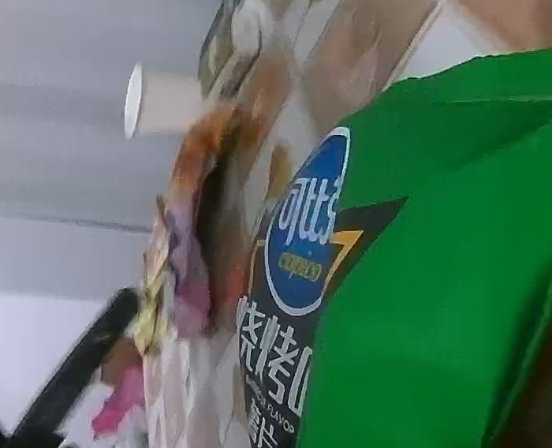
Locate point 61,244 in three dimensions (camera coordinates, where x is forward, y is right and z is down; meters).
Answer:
(1.340, -0.634, 0.034)

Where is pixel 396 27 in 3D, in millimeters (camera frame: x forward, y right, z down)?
(219, 54, -98)

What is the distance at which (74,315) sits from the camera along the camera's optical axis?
128.6 cm

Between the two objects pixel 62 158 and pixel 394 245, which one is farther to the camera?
pixel 62 158

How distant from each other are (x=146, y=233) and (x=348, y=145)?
144.5 cm

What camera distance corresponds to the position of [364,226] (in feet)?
0.302

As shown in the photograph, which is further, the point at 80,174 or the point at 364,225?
the point at 80,174

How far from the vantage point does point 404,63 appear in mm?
207

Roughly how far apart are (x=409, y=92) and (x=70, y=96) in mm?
1220

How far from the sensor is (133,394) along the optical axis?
4.466ft

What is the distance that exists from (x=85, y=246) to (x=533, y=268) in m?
1.440

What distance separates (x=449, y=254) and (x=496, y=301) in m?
0.012

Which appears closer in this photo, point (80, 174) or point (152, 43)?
point (152, 43)

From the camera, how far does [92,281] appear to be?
4.260ft

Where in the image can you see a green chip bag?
(438, 298)

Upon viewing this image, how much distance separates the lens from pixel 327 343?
92 millimetres

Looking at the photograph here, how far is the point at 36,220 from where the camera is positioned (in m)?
1.362

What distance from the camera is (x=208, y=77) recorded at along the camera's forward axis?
44.8 centimetres
